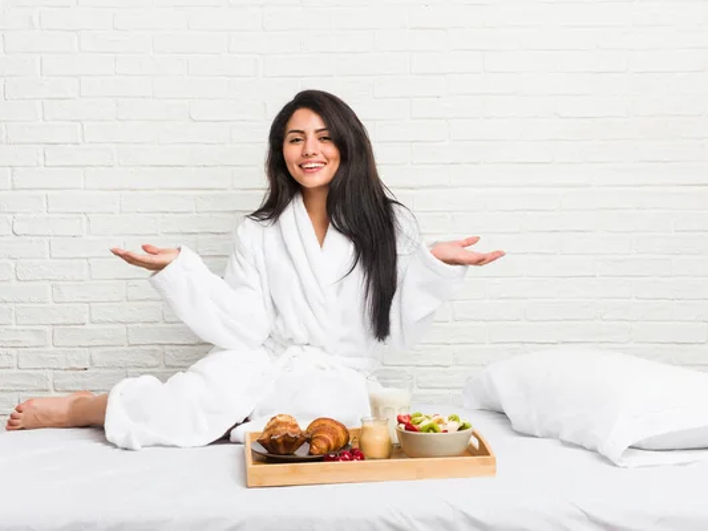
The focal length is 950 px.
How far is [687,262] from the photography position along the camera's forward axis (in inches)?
130

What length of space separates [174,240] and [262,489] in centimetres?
152

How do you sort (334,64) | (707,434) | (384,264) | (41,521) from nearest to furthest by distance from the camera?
(41,521), (707,434), (384,264), (334,64)

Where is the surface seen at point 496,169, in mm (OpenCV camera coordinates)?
(485, -329, 3256)

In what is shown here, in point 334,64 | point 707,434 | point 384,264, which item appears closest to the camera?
point 707,434

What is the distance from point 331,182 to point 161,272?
60 cm

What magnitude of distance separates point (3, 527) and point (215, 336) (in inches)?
38.0

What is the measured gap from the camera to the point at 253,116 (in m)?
3.22

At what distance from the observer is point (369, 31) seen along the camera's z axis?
126 inches

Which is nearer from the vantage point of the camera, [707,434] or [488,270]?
[707,434]

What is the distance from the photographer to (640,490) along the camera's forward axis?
185cm

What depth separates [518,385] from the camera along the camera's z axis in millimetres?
2498

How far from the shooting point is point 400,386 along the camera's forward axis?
329cm

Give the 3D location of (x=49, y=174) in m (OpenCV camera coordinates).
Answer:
(-1.03, -0.31, 3.21)

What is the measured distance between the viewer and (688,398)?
7.04 feet

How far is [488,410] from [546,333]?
660 mm

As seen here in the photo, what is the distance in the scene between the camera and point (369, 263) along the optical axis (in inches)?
107

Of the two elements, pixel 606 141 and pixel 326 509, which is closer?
pixel 326 509

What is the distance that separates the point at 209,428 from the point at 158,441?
0.42 feet

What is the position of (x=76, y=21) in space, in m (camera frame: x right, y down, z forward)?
(-0.93, -0.82, 3.18)

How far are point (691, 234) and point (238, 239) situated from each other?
1583 millimetres

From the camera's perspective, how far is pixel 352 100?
10.6 ft

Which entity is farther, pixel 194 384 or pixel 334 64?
pixel 334 64
